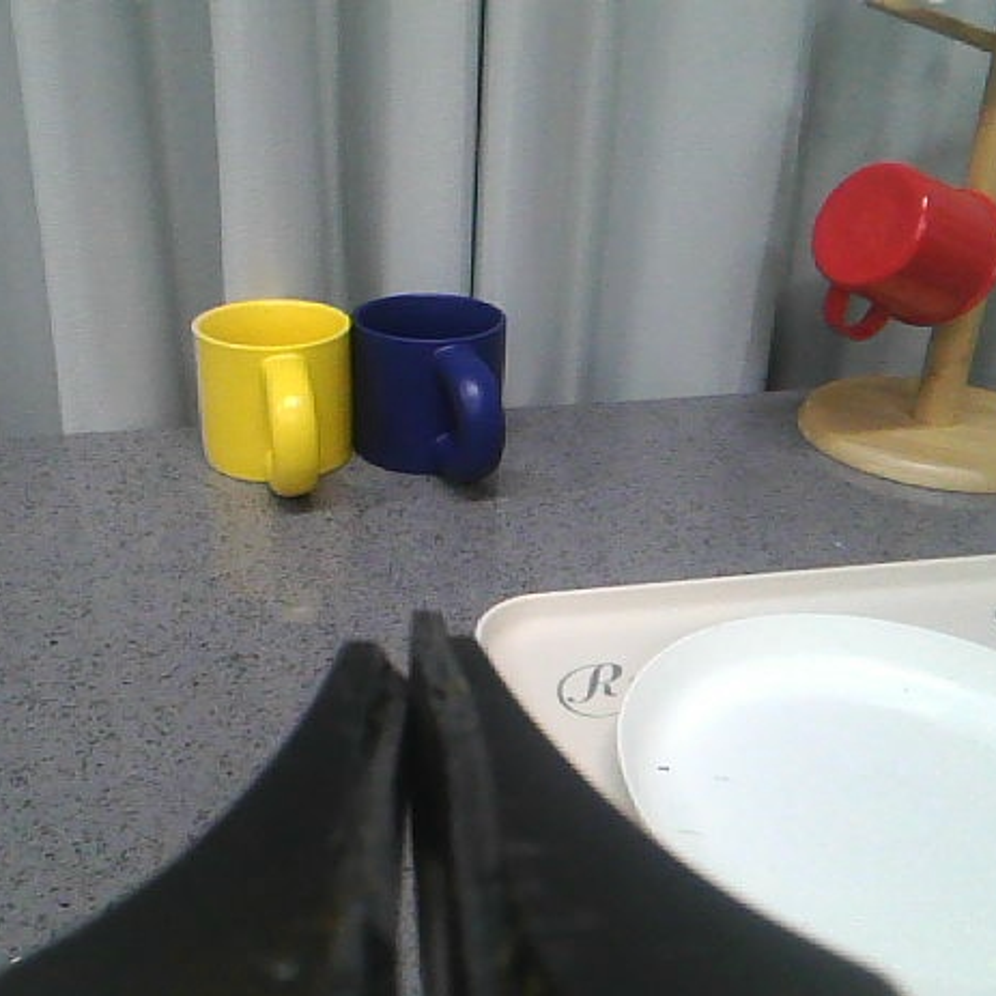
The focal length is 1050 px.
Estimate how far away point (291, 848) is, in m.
0.075
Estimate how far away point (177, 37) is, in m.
0.599
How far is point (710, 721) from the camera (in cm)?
40.1
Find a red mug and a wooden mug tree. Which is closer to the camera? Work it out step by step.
Red mug: at (911, 242), depth ~ 51.4 cm
Wooden mug tree: at (930, 431), depth ~ 62.2 cm
Depths: 51.4 < 62.2
Answer: red mug
